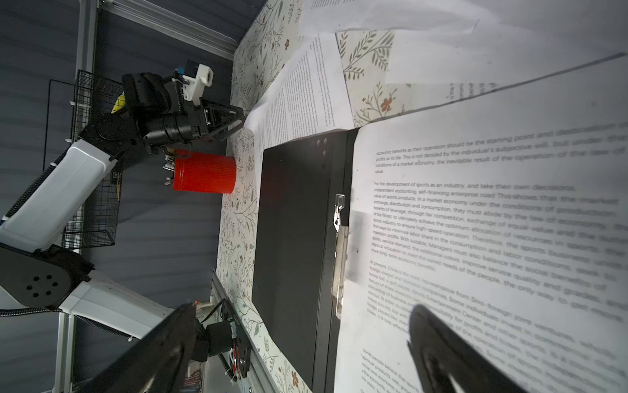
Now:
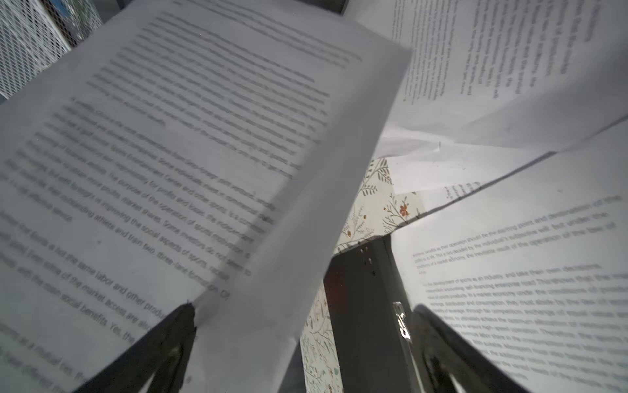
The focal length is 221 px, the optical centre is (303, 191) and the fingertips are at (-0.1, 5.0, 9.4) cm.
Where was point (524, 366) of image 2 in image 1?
[438, 261]
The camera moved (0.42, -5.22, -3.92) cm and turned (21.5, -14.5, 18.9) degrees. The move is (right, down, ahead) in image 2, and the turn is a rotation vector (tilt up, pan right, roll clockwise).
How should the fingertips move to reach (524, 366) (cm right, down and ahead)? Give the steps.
Same point in image 1: (438, 261)
Lens distortion: small
With the camera's turn undone = (438, 261) rotated by (-21.5, 14.5, -18.9) degrees = (617, 315)
Disparity in x = 617 − 524 = 93 px
Pixels from centre = 617 − 303 = 314 px
Depth = (focal length × move right − pixels from centre × move ahead) / disparity = (221 × 0.42 − 314 × (-3.92)) / 93 = (92.82 − (-1230.88)) / 93 = 1323.7 / 93 = 14.2 cm
Right of the camera ≈ 14.3 cm
Down from the camera ≈ 10.5 cm
From the fingertips = (right, down, depth) − fingertips = (14.3, 10.5, 14.2) − (-0.1, 5.0, 9.4) = (14.4, 5.5, 4.8) cm
Between the fingers? no
